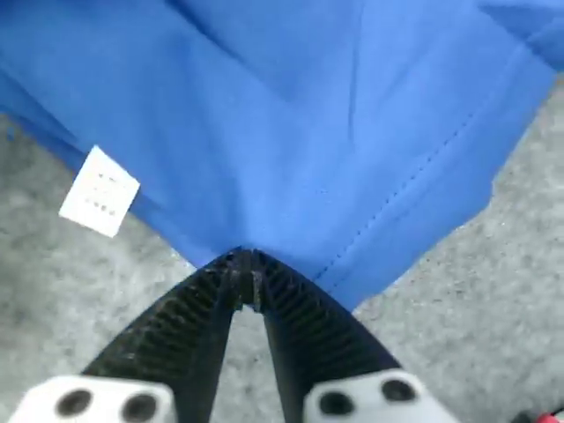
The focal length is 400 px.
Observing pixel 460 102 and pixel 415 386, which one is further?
pixel 460 102

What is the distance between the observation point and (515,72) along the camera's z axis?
0.129 metres

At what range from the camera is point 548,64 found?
0.421 ft

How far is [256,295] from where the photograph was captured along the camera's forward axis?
0.396ft

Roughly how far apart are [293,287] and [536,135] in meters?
0.100

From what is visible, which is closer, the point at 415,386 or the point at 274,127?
the point at 415,386

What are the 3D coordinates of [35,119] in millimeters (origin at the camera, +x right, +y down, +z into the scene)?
(-76, -27, 127)

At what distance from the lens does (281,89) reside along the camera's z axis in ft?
0.423

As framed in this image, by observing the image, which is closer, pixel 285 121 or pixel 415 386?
pixel 415 386

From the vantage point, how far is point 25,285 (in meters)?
0.144

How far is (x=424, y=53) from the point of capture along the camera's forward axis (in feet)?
0.417

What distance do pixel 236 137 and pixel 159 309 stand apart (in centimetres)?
6.0

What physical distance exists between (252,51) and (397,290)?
0.100 m

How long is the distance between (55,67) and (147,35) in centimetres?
2.9

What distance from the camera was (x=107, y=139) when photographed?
129 mm

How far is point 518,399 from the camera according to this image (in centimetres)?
16.9

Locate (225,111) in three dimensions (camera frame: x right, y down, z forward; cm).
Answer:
(-1.7, -3.1, 13.0)
